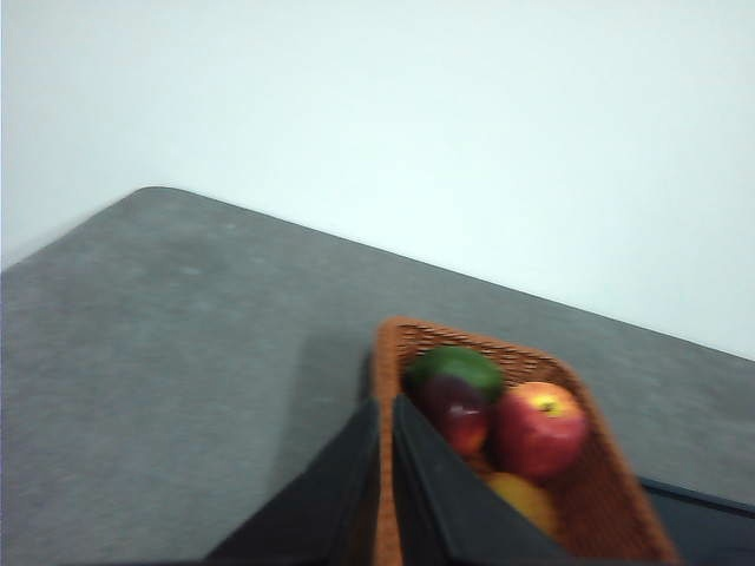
[INFO] Camera frame vertical offset sign from the gripper axis for the basket near (603, 497): down
[INFO] the basket near (603, 497) L/R of the jaws: right
[INFO] the green fruit near (457, 366) along-axis offset from the gripper tips (centimeters): 28.8
[INFO] the green fruit near (457, 366) L/R of the jaws: right
